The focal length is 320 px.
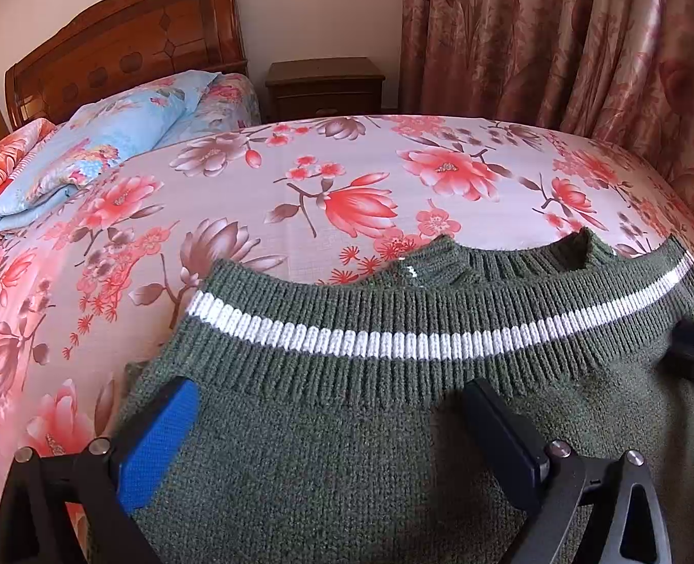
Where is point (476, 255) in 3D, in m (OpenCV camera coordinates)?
(0.069, -0.014, 0.157)

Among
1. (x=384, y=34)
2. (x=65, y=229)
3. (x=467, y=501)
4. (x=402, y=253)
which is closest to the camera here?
(x=467, y=501)

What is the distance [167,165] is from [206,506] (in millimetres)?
278

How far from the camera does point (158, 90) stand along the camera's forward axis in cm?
70.4

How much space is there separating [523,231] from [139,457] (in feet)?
0.77

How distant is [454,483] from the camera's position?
0.09 metres

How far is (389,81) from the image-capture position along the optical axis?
4.450 ft

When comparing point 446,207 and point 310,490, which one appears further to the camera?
point 446,207

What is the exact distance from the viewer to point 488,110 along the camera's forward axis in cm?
70.7

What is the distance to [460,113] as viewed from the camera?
0.86m

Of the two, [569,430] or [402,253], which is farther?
[402,253]

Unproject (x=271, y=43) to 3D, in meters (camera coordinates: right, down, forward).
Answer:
(-0.338, -1.135, 1.138)

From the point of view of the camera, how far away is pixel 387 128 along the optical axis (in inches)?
10.86

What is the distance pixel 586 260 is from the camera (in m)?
0.15

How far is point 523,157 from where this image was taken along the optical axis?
25.9 centimetres

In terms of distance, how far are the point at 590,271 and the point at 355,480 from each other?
161 mm

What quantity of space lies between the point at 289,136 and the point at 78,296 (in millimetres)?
222

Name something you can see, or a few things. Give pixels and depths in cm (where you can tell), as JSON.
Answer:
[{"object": "dark nightstand", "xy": [327, 86], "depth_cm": 106.1}, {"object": "wooden headboard", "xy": [128, 45]}, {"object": "dark green knit sweater", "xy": [358, 443], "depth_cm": 9.8}, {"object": "floral bedsheet", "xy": [281, 188], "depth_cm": 21.4}]
